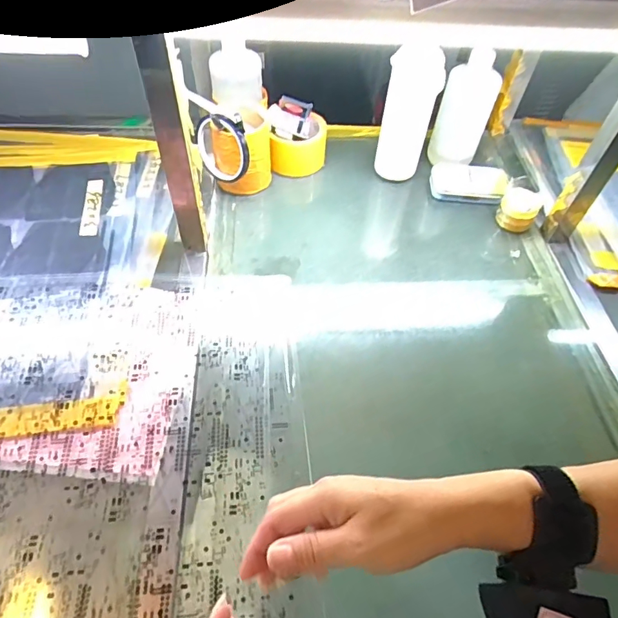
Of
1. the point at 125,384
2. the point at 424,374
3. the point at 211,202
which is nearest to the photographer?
the point at 125,384

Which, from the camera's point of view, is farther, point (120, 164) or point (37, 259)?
point (120, 164)

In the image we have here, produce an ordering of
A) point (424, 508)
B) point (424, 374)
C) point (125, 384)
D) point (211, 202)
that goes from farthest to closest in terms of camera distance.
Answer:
point (211, 202)
point (424, 374)
point (125, 384)
point (424, 508)

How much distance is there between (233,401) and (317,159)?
0.414m

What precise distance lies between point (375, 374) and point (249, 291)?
0.603 ft

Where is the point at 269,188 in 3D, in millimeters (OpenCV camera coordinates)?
(-60, -185, 696)

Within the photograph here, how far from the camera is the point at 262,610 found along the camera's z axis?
371 mm

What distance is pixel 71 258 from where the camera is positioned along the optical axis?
0.556m

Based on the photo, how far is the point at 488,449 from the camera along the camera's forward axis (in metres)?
0.479

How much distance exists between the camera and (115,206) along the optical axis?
621mm

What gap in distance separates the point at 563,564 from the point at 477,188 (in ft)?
1.701

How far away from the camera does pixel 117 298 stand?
52.4 cm

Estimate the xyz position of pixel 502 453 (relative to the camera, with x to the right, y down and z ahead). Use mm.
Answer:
(205, 153, 479)

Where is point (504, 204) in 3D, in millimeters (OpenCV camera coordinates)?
(272, -145, 628)

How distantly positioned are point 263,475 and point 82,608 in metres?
0.174

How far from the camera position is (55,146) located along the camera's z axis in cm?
69.8

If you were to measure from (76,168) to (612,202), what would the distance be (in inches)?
31.25

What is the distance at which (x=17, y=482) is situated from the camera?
41.2 cm

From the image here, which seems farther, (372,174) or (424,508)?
(372,174)

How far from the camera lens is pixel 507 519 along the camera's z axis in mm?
268

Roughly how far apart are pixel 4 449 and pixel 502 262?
2.009 feet

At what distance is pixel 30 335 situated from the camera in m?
0.493

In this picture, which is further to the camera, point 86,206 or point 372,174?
point 372,174
